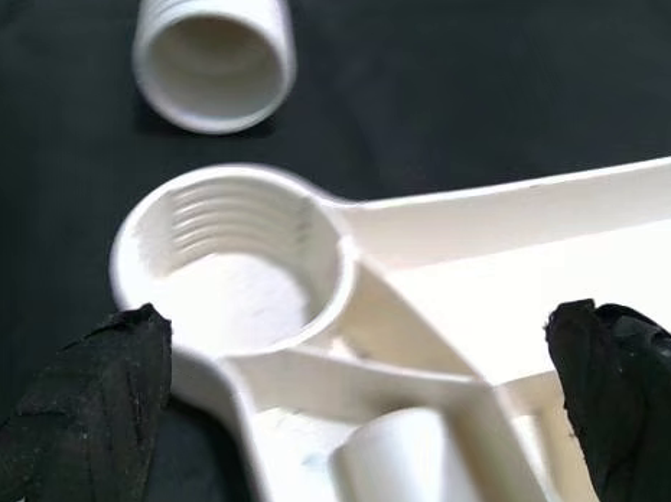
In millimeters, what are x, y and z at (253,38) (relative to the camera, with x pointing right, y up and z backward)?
(-31, 81, -222)

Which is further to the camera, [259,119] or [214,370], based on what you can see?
[259,119]

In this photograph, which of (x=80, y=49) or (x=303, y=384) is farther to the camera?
(x=80, y=49)

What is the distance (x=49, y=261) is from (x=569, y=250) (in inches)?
6.46

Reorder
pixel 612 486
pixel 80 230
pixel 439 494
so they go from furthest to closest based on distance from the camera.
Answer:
pixel 80 230 → pixel 439 494 → pixel 612 486

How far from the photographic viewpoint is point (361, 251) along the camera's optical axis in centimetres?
17.7

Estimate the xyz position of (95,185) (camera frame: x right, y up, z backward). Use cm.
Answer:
(-7.8, 2.1, -18.6)

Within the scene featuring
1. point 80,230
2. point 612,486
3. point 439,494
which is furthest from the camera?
point 80,230

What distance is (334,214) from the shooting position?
0.534 ft

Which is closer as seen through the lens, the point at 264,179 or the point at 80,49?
the point at 264,179

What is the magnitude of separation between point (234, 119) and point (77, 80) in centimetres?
6.1

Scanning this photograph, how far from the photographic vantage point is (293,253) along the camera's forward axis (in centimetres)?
16.5

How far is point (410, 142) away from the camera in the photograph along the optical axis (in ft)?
0.714

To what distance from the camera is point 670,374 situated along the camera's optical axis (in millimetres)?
75

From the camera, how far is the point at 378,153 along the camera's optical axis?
0.212 m

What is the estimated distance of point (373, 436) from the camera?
4.96 inches

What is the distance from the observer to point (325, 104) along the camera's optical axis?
0.729ft

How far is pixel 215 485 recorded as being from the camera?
5.44 inches

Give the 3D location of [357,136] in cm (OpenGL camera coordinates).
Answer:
(0.8, 4.2, -21.5)

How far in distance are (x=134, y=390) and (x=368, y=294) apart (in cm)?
8.6

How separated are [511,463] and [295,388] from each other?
0.051 meters

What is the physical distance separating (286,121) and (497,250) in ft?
0.288

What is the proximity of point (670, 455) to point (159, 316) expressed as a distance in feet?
0.255
